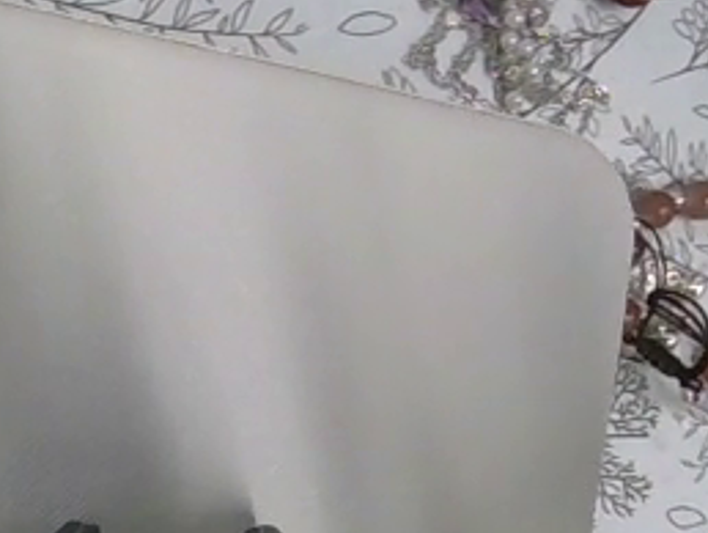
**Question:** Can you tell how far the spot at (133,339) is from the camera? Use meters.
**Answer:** 0.147

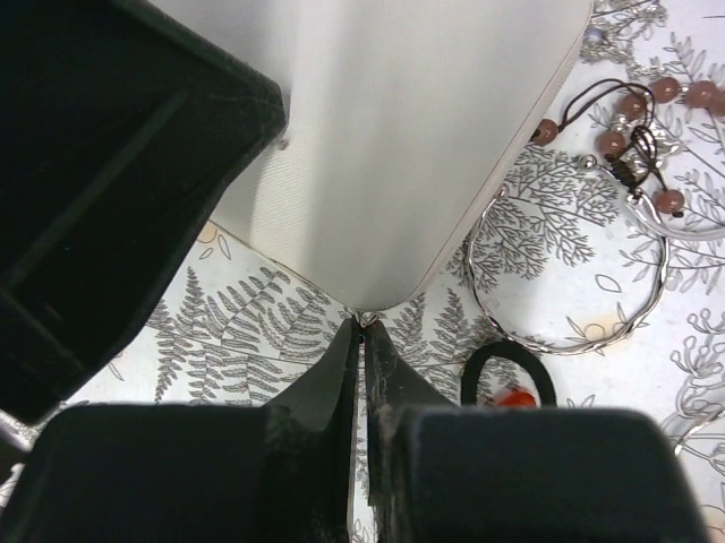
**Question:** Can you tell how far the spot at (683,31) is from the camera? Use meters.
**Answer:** 0.142

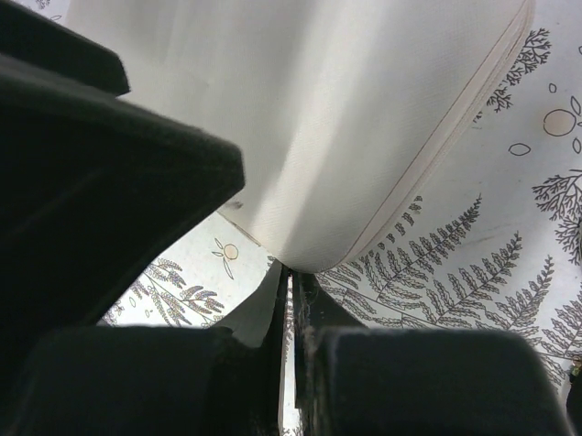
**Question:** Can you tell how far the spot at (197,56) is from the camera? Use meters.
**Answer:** 0.120

